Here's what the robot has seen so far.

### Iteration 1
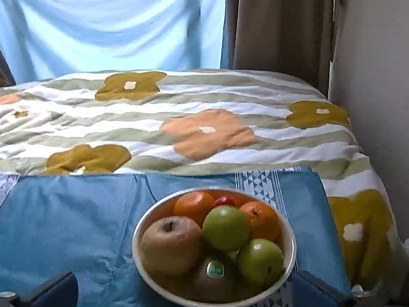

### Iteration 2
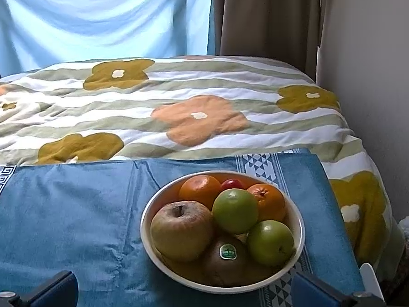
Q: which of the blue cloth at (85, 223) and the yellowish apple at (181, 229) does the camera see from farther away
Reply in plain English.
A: The blue cloth is the farther one.
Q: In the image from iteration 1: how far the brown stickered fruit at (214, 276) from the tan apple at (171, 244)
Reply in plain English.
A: Around 59 millimeters.
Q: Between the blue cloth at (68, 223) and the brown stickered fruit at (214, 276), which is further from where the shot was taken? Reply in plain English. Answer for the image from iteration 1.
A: The blue cloth sits farther back.
